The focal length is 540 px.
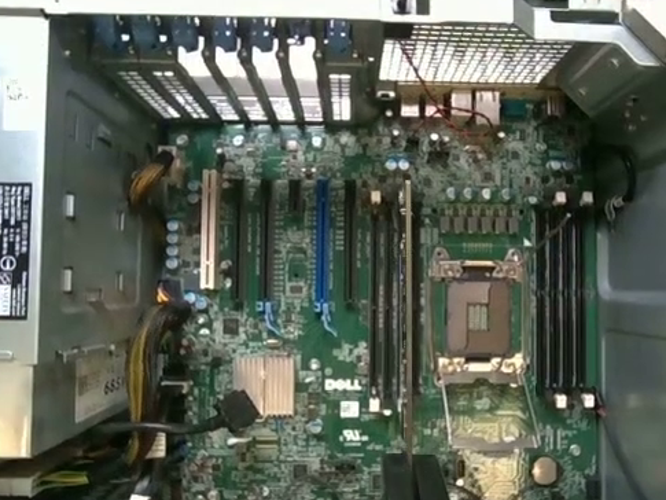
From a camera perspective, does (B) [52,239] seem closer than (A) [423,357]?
Yes

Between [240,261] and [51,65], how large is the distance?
175 mm

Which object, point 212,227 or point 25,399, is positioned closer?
point 25,399

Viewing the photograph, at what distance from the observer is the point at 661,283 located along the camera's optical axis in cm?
31.5

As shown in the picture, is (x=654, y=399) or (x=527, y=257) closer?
(x=654, y=399)

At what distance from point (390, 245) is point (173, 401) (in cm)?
19.4

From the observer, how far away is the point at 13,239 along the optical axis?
261 mm

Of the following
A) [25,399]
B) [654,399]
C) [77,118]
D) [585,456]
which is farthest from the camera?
[585,456]

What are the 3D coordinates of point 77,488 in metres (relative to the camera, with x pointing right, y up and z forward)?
(-0.170, -0.159, 0.364)

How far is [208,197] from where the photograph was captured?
0.396 metres

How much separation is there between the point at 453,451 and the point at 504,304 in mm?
115

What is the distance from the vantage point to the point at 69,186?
28.8 cm

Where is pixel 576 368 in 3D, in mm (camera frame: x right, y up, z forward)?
(182, -89, 390)

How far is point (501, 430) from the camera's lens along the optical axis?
0.391 meters

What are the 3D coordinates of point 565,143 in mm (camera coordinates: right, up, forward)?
(178, 82, 406)

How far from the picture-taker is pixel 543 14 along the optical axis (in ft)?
0.900

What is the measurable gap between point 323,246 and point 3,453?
8.91 inches

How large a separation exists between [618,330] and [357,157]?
0.226m

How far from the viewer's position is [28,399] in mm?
258

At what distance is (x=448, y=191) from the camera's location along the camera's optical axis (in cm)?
39.7

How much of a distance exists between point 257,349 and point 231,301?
0.133 ft

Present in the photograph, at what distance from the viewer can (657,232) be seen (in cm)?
32.3

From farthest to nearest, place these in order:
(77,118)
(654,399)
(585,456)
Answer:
(585,456)
(654,399)
(77,118)
